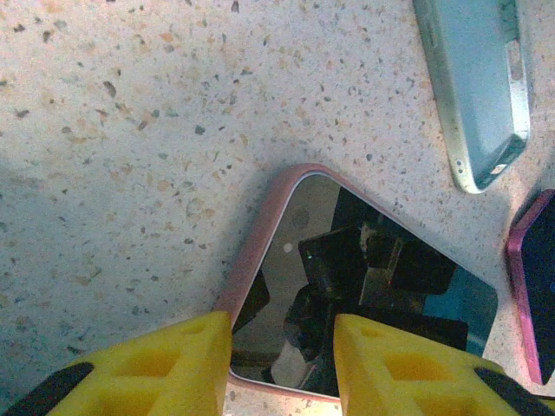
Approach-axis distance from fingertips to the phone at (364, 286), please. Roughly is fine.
About 3 centimetres.
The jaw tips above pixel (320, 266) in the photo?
No.
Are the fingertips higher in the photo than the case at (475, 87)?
No.
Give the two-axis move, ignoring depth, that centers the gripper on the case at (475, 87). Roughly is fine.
Right 10 centimetres / up 5 centimetres.
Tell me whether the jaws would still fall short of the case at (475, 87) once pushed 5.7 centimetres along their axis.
Yes.
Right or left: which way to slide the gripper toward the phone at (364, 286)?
Right.
